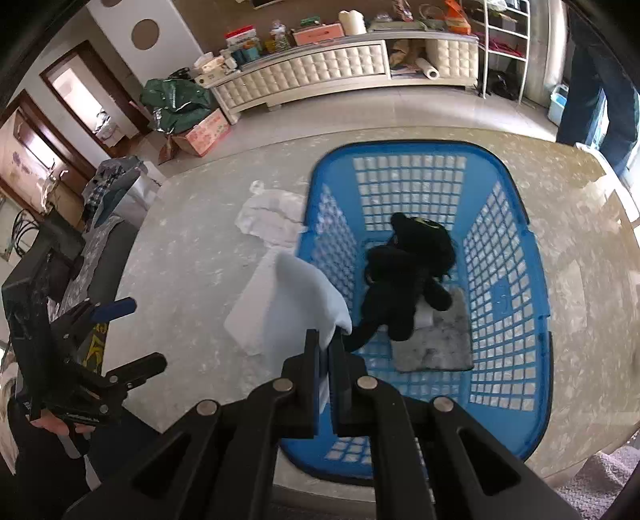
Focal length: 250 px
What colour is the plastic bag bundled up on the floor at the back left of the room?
The plastic bag is dark green.
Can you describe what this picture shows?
A gripper reaches over a table towards a pale cloth beside a blue plastic basket with a black plush toy in it, with another gripper device at the left and a cluttered room behind.
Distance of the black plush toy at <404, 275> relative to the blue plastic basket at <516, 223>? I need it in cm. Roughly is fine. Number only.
11
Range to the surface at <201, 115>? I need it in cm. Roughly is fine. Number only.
120
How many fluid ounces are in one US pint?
16 US fluid ounces
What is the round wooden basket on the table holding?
It's not round or wooden; it's a rectangular plastic basket, holding a black plush toy and a grey cloth.
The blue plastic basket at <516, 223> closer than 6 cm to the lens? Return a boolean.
false
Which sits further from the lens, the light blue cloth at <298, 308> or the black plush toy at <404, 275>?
black plush toy
